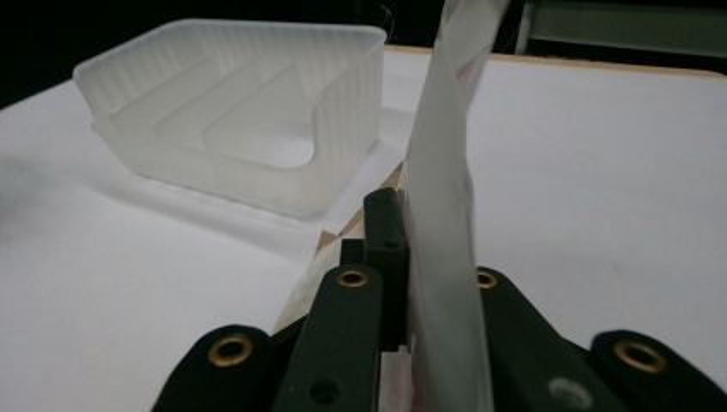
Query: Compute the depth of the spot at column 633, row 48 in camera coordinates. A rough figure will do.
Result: around 1.5 m
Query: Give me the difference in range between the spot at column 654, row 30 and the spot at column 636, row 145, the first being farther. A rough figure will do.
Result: around 1.1 m
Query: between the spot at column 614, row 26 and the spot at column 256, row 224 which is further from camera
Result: the spot at column 614, row 26
